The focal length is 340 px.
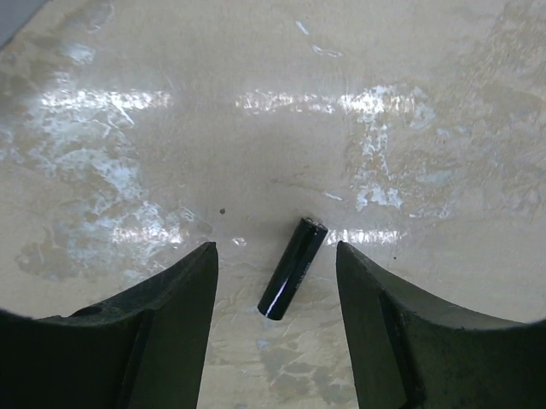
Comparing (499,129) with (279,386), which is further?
(279,386)

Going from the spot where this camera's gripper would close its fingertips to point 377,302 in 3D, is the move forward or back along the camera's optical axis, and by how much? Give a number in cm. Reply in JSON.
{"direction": "back", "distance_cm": 6.2}

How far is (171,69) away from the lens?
19.1cm

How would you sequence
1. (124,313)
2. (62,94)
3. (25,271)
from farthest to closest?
1. (25,271)
2. (62,94)
3. (124,313)

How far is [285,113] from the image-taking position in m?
0.199

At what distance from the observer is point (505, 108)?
0.667ft

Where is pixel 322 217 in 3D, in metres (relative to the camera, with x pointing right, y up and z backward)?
(0.027, -0.005, -0.214)

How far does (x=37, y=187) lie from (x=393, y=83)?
0.734 feet

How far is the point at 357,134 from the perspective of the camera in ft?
0.668

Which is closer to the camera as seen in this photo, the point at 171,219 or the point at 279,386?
the point at 171,219

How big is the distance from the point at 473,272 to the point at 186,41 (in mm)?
234

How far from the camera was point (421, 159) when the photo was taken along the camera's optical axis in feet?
0.683

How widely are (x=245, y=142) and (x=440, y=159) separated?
0.122m

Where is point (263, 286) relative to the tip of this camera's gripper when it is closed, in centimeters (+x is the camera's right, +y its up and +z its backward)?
(-1.0, -3.3, -7.3)

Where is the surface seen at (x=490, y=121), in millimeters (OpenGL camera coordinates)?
(130, 55, -205)

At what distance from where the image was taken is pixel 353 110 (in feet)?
0.657

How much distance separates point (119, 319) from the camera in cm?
6.4

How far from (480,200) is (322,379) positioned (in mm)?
164

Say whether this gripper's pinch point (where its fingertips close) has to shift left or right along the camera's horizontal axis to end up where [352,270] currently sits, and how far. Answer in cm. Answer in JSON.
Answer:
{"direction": "right", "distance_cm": 2.7}

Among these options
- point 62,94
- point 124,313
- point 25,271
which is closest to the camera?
point 124,313

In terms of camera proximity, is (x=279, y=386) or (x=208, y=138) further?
(x=279, y=386)

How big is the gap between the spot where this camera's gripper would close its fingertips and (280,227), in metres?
0.065

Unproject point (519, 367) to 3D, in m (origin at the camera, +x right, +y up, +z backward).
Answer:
(0.030, -0.020, -0.041)

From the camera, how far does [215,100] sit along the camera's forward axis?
0.196m

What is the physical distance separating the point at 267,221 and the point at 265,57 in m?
0.097

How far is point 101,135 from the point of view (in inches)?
7.78

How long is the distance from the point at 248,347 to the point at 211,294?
11.8 cm
